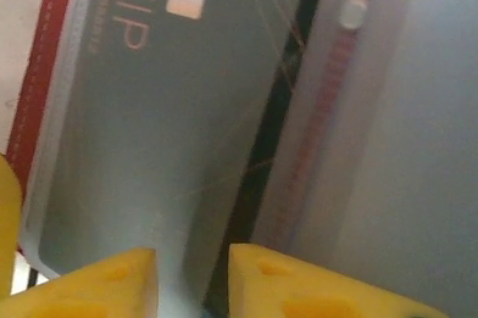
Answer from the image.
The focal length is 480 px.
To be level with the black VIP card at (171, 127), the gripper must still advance 2.2 cm.
